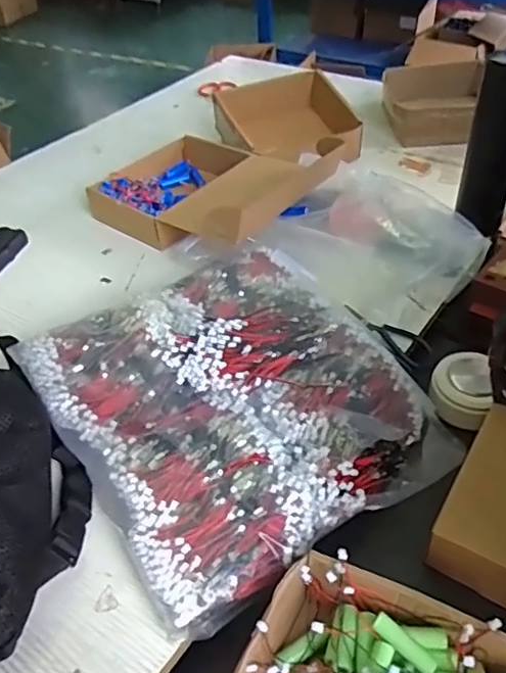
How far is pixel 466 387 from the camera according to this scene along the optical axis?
61.7 cm

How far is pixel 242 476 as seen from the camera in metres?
0.49

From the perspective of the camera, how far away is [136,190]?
2.848ft

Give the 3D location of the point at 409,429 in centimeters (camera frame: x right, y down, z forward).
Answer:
(15.2, 9.1, 57.5)

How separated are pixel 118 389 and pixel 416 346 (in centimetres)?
34.3

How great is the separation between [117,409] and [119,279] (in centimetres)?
28.0

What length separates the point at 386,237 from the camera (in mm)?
809

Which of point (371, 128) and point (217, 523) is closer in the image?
point (217, 523)

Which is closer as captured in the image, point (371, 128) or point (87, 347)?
point (87, 347)

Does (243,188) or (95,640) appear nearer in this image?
(95,640)

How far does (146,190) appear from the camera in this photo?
86.8 centimetres

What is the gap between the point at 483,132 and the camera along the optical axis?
0.74m

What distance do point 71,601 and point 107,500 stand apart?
0.08 meters

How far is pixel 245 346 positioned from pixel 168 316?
0.12 meters

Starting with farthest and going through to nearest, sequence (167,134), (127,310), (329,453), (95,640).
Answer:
(167,134)
(127,310)
(329,453)
(95,640)

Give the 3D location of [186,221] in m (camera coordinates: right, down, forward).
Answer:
(-0.091, -0.157, 0.800)

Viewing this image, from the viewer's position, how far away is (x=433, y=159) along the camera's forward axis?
1.01 meters

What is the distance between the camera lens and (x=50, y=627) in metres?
0.46

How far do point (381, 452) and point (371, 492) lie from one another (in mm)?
47

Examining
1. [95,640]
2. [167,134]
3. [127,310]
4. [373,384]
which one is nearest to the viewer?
[95,640]

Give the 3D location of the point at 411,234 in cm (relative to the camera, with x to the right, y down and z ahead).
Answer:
(20.1, -13.0, 74.8)

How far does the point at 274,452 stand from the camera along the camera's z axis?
20.27 inches

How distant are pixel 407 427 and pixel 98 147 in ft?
2.78
